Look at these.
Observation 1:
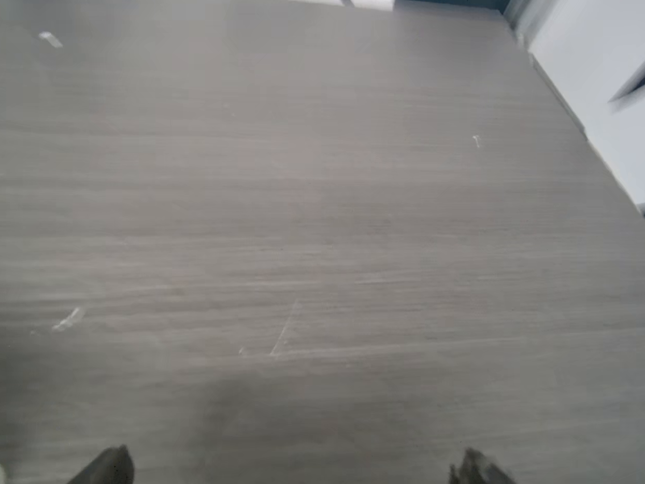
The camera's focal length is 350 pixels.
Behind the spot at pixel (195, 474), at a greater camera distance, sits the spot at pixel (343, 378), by 1.1 in.
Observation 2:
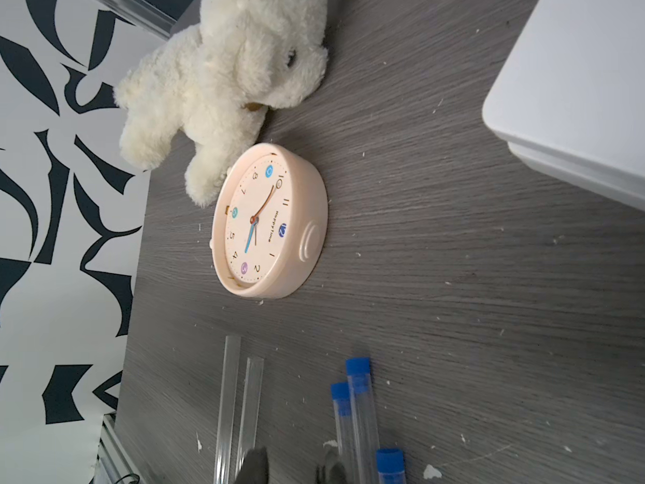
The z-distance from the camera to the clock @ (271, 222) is 10.9 in.
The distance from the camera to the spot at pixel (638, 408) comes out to 5.5 in.
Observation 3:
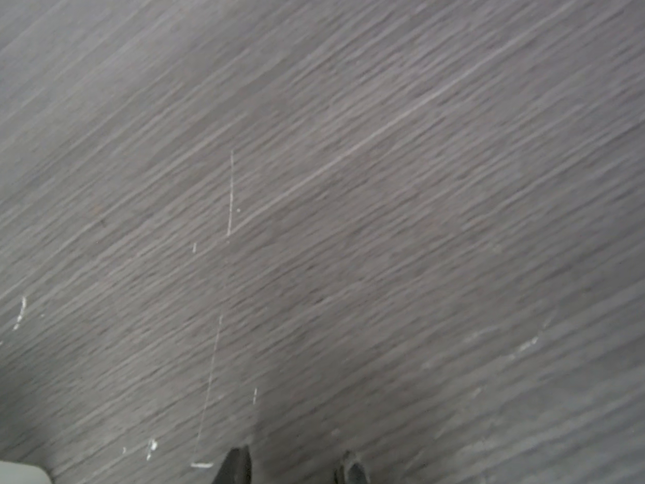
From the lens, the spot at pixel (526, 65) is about 4.3 in away.
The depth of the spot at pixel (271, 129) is 4.8 in.
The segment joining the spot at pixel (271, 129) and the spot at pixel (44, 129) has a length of 3.9 in.
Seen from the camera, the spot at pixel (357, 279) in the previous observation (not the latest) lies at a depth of 9.6 in.
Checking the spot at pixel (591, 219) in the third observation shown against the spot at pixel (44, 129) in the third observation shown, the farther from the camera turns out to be the spot at pixel (44, 129) in the third observation shown.
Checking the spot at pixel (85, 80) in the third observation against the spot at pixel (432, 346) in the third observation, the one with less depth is the spot at pixel (432, 346) in the third observation.
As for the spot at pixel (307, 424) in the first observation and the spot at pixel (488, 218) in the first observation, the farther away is the spot at pixel (488, 218) in the first observation.
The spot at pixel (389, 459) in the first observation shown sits 5.2 in from the camera.
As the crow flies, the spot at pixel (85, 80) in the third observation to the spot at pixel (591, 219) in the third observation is 7.2 in.
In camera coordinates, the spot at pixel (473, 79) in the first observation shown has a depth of 12.6 in.
